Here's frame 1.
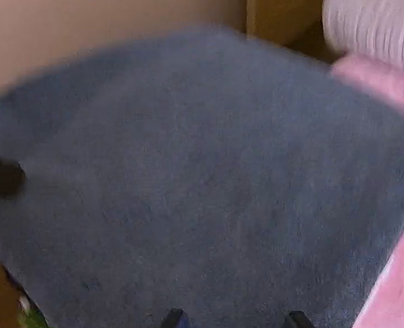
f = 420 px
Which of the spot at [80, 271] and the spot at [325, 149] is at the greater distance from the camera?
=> the spot at [325, 149]
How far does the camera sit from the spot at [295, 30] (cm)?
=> 181.9 cm
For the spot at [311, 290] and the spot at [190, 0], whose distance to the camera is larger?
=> the spot at [190, 0]
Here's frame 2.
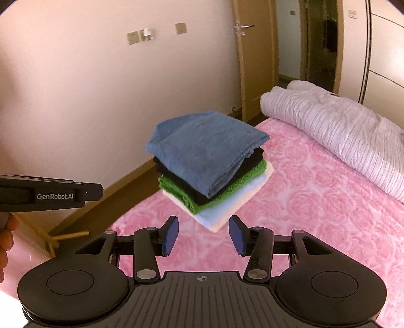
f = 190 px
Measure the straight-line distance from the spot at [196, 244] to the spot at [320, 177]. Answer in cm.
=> 50.6 cm
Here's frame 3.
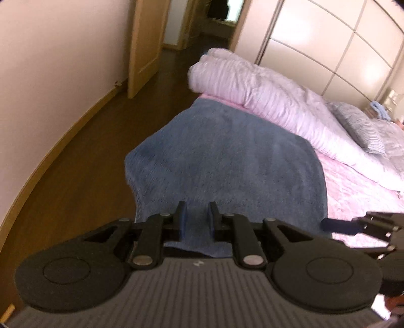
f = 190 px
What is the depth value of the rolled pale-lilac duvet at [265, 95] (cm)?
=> 67.1 cm
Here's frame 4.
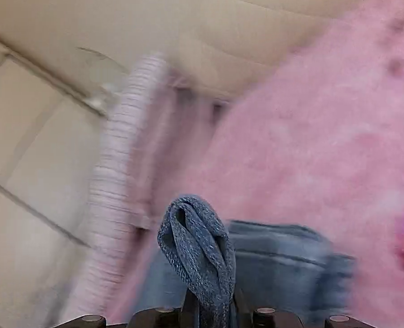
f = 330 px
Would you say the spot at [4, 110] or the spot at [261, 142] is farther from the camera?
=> the spot at [4, 110]
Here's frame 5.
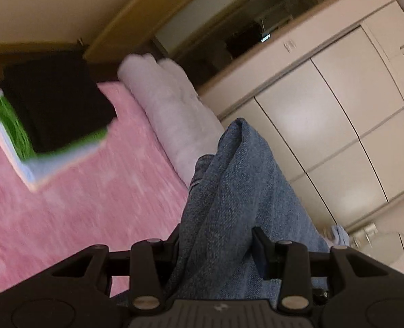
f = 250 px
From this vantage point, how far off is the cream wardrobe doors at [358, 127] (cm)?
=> 208.5 cm
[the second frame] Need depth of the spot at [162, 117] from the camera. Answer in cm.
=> 139.9 cm
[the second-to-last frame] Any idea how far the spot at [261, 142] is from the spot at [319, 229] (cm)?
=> 28.9 cm
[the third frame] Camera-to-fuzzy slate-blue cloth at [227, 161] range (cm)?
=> 20.9 cm
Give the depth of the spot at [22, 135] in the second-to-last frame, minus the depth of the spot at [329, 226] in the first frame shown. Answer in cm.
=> 197.7 cm
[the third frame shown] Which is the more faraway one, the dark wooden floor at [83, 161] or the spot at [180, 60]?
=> the spot at [180, 60]
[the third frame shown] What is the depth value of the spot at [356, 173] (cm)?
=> 73.1 cm
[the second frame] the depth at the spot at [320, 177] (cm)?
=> 60.0 cm
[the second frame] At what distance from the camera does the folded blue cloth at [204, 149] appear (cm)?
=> 44.2 cm
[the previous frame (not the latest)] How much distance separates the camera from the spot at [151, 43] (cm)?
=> 135.1 cm
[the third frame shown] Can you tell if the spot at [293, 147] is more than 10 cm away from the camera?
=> yes
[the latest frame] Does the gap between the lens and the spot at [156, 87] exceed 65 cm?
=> yes
